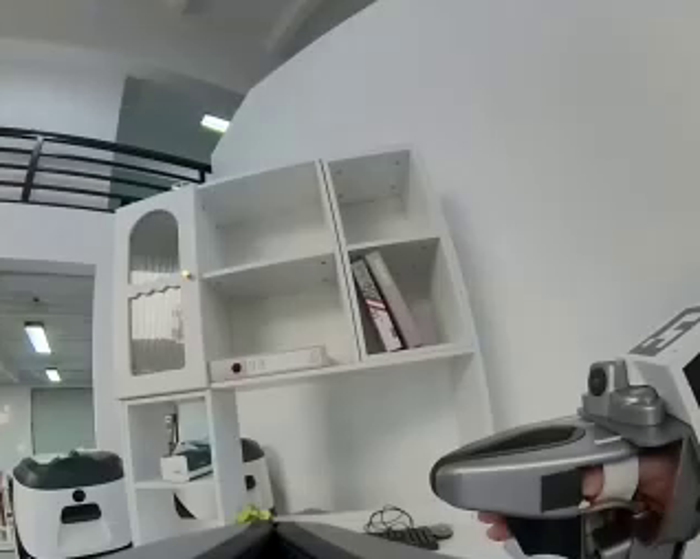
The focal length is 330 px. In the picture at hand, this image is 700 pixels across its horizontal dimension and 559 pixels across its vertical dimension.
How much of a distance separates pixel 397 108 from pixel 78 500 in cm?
203.8

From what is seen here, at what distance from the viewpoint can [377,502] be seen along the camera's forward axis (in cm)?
115.2

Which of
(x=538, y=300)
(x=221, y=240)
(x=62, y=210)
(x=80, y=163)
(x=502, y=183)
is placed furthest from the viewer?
(x=80, y=163)

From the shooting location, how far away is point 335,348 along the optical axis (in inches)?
41.66

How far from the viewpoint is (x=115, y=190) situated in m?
2.475

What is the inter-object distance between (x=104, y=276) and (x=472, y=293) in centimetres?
228.3

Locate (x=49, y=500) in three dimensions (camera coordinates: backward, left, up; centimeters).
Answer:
(-72.1, 110.6, -79.2)

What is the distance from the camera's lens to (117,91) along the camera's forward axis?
2922mm

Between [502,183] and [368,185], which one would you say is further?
[368,185]

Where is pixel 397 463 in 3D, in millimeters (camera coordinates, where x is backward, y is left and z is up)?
(-1142, -206, -674)

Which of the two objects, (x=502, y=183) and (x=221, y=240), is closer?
(x=502, y=183)

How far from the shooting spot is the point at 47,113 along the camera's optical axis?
2253mm

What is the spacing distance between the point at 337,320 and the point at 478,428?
0.533 m

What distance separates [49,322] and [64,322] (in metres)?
0.179

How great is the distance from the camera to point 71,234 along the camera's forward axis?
1882mm

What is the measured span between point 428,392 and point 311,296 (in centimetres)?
52.2

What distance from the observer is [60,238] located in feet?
5.956

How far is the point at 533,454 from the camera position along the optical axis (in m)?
0.154

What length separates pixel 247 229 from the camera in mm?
1227

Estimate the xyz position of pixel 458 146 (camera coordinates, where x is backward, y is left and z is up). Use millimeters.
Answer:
(-1133, -365, 443)

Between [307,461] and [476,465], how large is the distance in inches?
61.34

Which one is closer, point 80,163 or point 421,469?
point 421,469

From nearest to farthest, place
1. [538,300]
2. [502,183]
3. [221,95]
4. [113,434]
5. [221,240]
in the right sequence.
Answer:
[538,300] < [502,183] < [221,240] < [113,434] < [221,95]
